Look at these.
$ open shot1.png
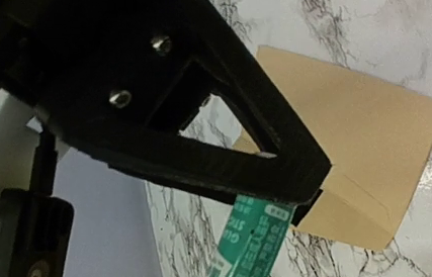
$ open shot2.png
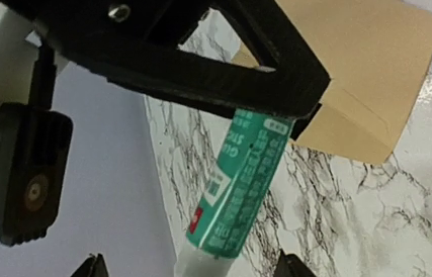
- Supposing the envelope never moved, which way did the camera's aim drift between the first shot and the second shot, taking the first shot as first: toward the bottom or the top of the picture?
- The bottom.
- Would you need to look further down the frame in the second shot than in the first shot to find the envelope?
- No.
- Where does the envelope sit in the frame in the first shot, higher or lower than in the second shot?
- Lower.
